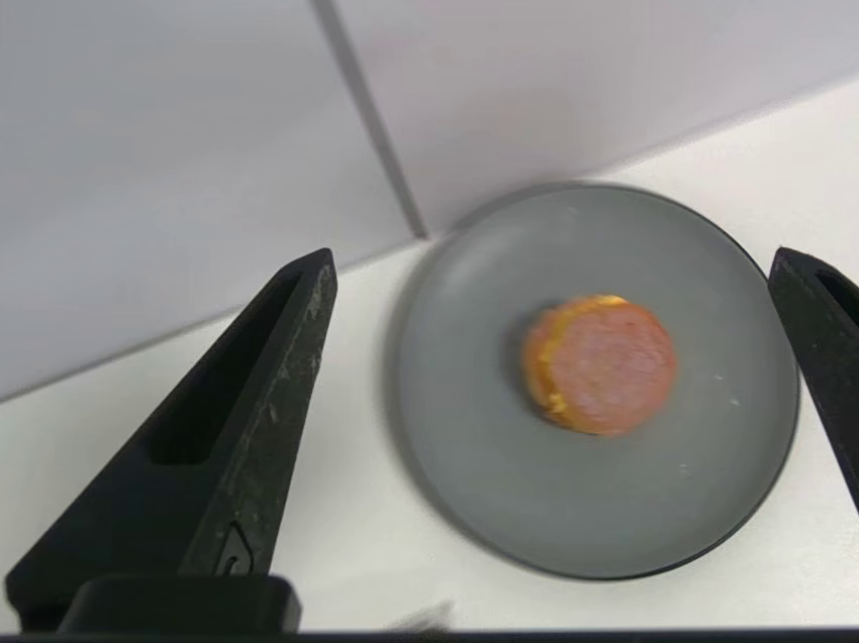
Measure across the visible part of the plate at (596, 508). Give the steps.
Real size ≈ 23.0 cm
Opposite edges: (591, 577), (598, 186)
Size in pixels = √((598 - 591)² + (577 - 186)²) = 391 px
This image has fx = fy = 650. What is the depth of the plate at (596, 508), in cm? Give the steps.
Distance from the camera = focal length · real size / size in pixels = 650 · 23.0 / 391 = 38.2 cm
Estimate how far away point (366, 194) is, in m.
0.364
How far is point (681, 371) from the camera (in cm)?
37.8
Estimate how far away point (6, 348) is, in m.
0.367
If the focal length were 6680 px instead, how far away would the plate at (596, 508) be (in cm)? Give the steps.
Distance from the camera = focal length · real size / size in pixels = 6680 · 23.0 / 391 = 392.9 cm
